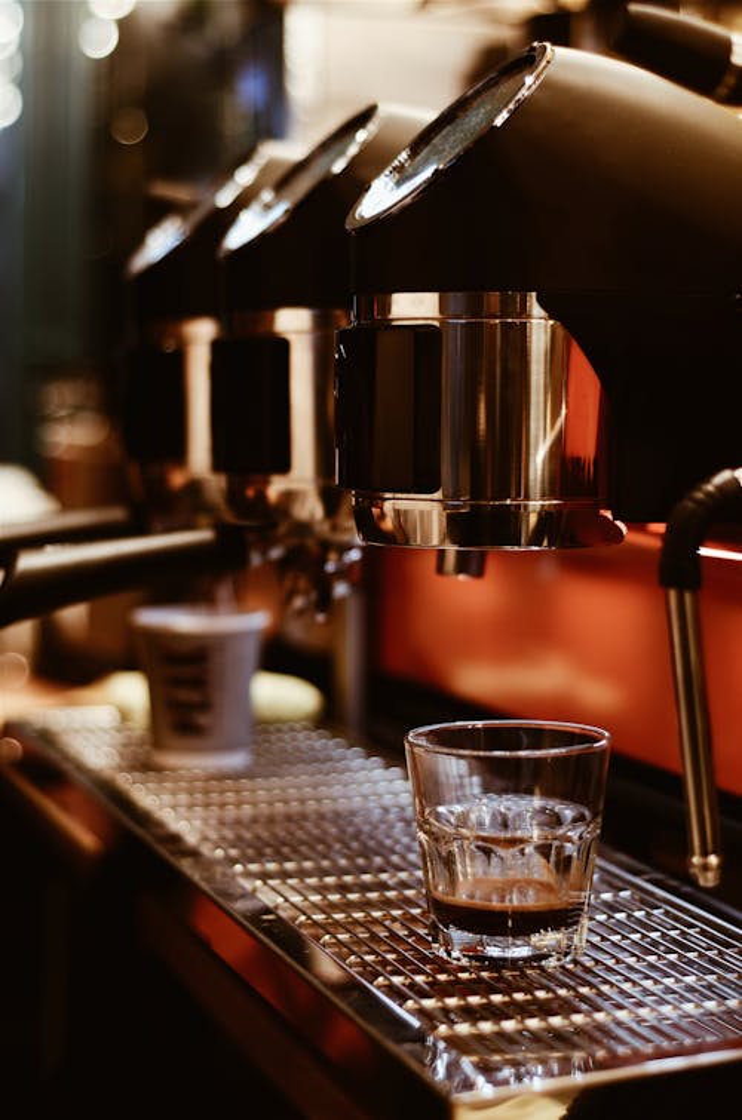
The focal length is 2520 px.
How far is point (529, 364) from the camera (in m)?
0.973
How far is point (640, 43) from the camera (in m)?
1.033
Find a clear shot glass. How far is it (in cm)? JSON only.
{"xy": [509, 835], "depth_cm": 100.4}
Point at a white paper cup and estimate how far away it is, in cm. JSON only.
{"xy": [199, 681], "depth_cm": 140.1}
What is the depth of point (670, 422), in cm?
97.8
